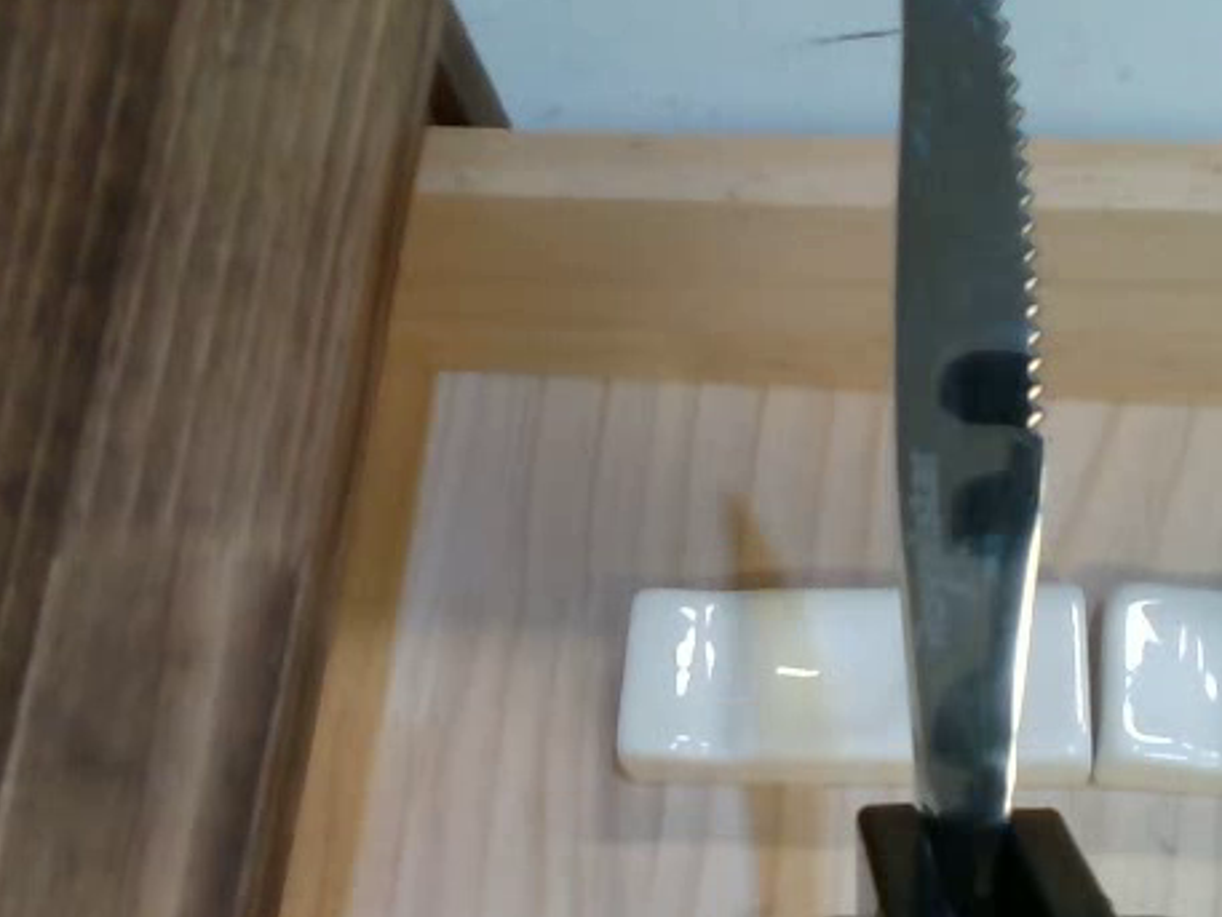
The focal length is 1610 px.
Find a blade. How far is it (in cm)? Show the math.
Pixel: (966, 434)
Opposite edges: (897, 407), (1038, 407)
Span in pixels = 1038 - 897 = 141 px
Actual span ≈ 1.3 cm
Distance = focal length · actual span / span in pixels = 1610 · 1.3 / 141 = 14.8 cm
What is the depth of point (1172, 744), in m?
0.346
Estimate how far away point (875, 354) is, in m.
0.379
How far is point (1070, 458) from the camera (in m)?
0.387
